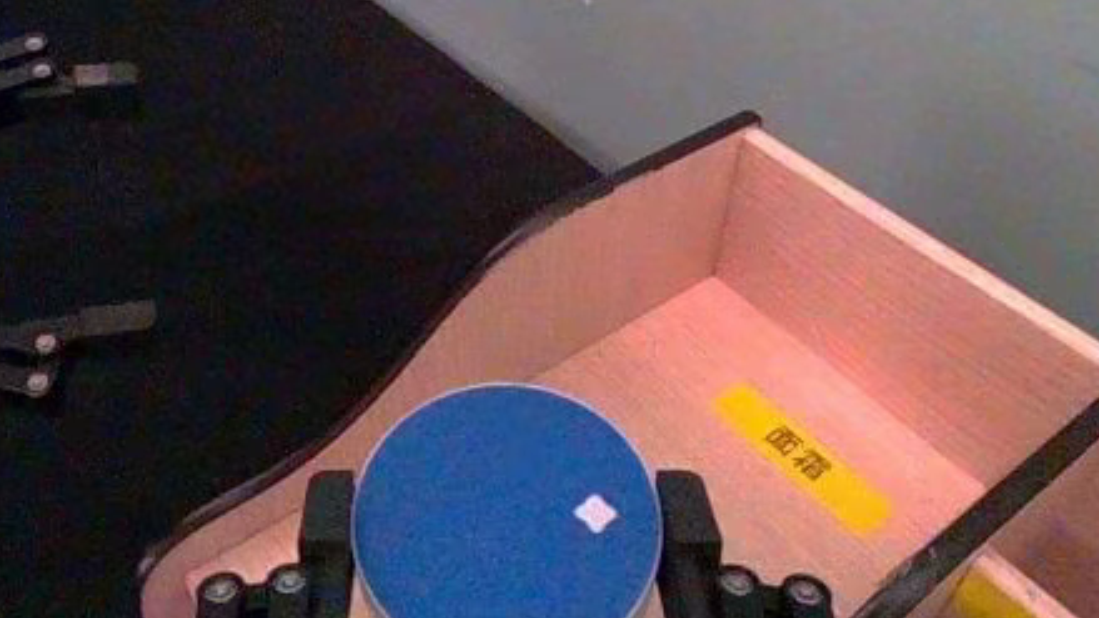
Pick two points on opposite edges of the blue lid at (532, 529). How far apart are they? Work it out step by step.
Real span ≈ 4.7 cm
Edge pixels: (354, 529), (659, 529)
Span in the image = 659 - 354 = 305 px
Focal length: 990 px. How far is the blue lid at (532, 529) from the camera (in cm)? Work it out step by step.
Distance = focal length × real span / span in the image = 990 × 4.7 / 305 = 15.3 cm
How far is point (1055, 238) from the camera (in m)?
0.303
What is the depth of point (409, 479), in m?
0.156
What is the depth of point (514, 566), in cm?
14.8
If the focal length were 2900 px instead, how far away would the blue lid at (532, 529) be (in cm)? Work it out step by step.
Distance = focal length × real span / span in the image = 2900 × 4.7 / 305 = 44.7 cm
